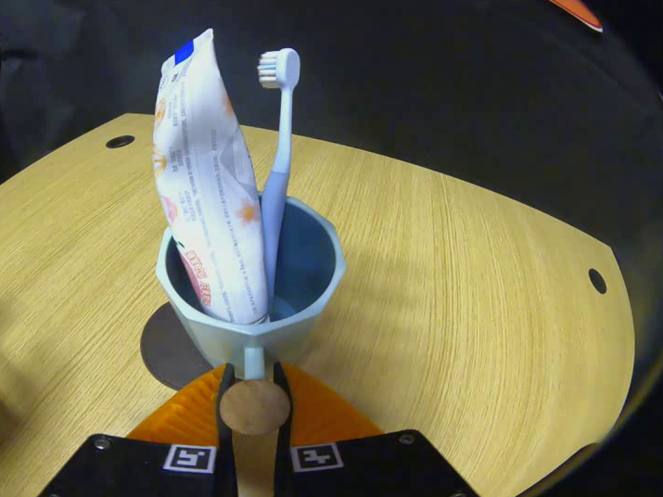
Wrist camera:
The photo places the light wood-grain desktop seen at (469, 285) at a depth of 26.7 cm.
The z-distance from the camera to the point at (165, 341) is 17.0 cm.
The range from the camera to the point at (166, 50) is 33.5 cm.
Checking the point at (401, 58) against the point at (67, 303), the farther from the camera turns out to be the point at (401, 58).
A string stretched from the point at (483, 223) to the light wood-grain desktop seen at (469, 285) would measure 12.7 cm.
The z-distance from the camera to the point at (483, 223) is 34.8 cm.
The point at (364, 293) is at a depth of 24.1 cm.
